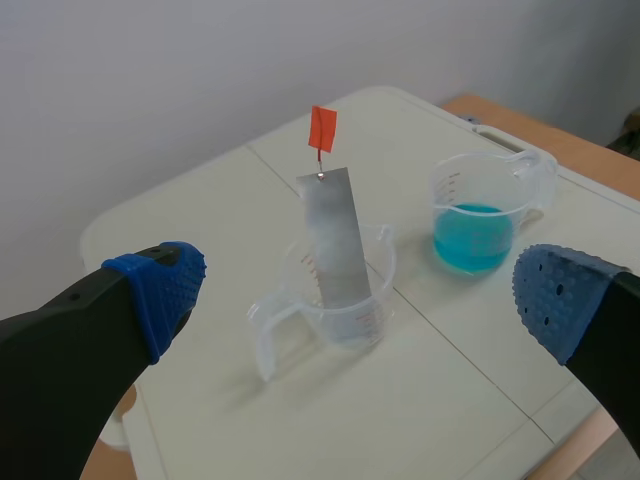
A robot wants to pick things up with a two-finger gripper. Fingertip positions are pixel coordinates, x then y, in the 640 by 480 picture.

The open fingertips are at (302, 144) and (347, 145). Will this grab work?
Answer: Yes

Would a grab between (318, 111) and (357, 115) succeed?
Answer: No

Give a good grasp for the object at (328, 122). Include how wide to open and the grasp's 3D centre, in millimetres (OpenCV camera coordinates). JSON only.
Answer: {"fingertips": [[302, 150], [346, 135]], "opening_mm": 39, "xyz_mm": [1, -87, 325]}

